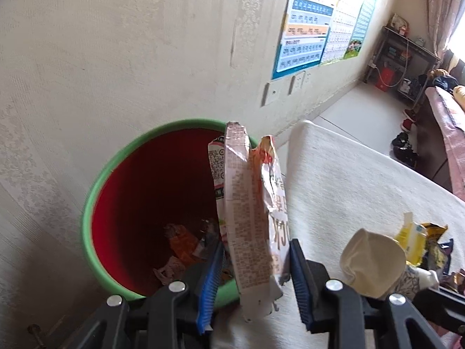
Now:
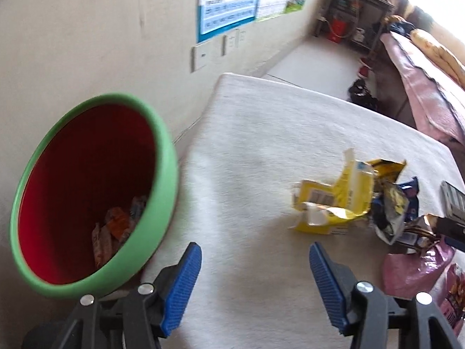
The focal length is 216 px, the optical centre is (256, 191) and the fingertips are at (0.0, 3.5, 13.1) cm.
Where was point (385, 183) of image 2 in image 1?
[431, 242]
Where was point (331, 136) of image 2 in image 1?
[393, 197]
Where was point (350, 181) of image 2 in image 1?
[408, 239]
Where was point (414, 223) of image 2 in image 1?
[447, 279]
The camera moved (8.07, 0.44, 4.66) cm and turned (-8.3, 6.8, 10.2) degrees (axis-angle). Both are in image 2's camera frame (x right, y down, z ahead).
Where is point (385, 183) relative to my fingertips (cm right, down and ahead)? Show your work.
Same point in image 1: (431, 242)
Lens distortion: too large to triangulate
Estimated depth ≈ 20.2 cm
Right of the camera ≈ 13.8 cm
Down from the camera ≈ -0.9 cm
Offset = (right, down, depth) - fingertips = (13.8, -0.9, 20.2) - (0.0, 3.5, 13.1) = (13.8, -4.4, 7.1) cm
If I closed now, would that point be between the fingertips? no
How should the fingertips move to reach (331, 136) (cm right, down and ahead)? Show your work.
Same point in image 1: (393, 197)
Lens distortion: too large to triangulate
Estimated depth ≈ 28.6 cm
Right of the camera ≈ 10.6 cm
Down from the camera ≈ -7.8 cm
Offset = (right, down, depth) - fingertips = (10.6, -7.8, 28.6) - (0.0, 3.5, 13.1) = (10.6, -11.3, 15.5) cm
If I closed now, would that point be between the fingertips? no
